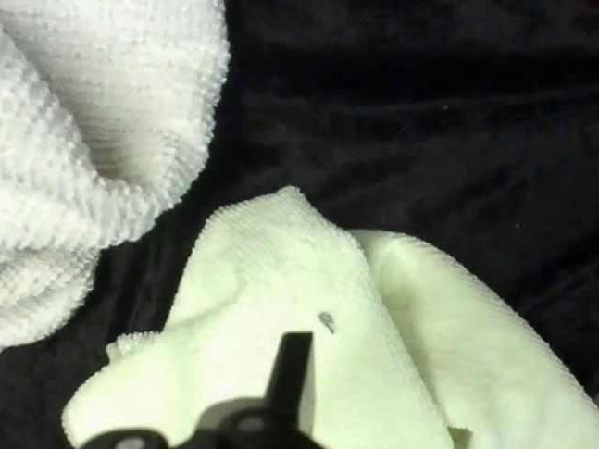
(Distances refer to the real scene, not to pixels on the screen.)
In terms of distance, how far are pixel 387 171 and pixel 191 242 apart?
88mm

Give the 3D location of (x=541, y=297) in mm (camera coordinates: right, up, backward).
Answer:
(99, -30, -269)

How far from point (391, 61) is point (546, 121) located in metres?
0.063

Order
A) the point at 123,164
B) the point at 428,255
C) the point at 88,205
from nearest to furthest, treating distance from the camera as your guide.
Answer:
1. the point at 88,205
2. the point at 123,164
3. the point at 428,255

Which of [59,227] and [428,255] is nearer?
[59,227]

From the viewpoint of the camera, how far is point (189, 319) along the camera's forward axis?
0.880 ft

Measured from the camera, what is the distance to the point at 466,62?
25.3 cm

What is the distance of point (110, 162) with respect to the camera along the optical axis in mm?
244

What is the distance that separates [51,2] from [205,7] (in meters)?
0.049

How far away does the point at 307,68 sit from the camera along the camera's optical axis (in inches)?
10.42

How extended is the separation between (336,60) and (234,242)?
0.079 metres

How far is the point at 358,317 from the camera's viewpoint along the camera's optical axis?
0.247 metres

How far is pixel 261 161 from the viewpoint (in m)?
0.279

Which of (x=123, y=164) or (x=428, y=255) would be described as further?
(x=428, y=255)

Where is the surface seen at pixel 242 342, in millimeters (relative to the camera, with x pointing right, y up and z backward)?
(-21, -44, -252)

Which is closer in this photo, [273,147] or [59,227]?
[59,227]

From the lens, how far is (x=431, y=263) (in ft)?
0.860

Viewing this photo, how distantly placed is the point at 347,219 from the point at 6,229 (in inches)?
4.88

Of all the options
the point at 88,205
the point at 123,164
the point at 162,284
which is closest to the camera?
the point at 88,205

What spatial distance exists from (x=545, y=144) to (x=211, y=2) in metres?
0.133

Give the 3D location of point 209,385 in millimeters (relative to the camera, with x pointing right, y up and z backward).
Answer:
(-33, -61, -257)

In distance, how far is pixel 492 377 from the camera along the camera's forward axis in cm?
25.1

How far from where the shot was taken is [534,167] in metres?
0.258
